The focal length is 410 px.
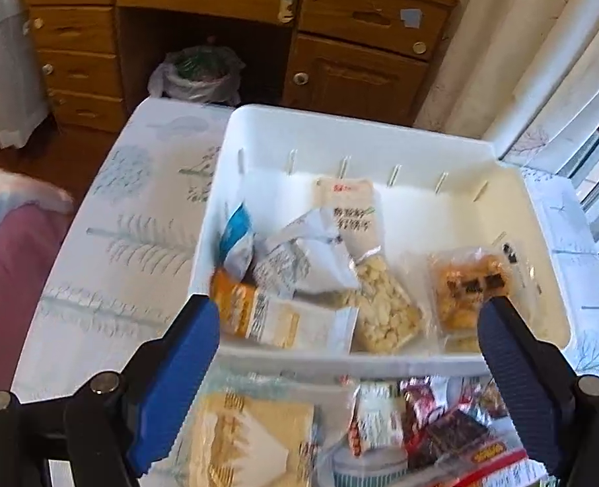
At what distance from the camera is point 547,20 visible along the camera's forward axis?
0.349m

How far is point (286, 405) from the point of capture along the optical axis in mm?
298

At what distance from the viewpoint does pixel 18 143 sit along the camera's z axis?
1139 millimetres

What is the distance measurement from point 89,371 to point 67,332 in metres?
0.043

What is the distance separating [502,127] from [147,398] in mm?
527

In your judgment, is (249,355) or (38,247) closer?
(249,355)

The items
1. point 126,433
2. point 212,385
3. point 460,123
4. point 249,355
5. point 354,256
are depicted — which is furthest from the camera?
point 460,123

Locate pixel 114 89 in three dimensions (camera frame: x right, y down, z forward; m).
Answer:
(-0.564, -0.437, 1.062)

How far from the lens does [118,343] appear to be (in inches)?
12.95

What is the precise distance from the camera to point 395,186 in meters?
0.460

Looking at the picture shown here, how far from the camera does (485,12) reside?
589 millimetres

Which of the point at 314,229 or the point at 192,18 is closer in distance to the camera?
the point at 314,229

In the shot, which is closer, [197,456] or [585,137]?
[197,456]

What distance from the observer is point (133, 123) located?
1.546 feet

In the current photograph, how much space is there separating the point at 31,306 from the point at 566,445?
0.759m

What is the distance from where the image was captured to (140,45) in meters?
1.040

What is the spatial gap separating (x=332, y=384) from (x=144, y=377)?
9.63 inches

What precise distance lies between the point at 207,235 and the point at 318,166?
0.178 metres

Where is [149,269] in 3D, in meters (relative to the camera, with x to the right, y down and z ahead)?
(-0.144, 0.027, 0.371)

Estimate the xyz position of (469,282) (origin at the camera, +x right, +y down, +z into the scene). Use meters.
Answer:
(0.147, 0.037, 0.333)

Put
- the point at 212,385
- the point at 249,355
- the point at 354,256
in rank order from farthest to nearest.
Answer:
the point at 354,256, the point at 212,385, the point at 249,355

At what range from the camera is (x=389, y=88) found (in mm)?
928

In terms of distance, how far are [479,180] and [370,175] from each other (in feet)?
0.440
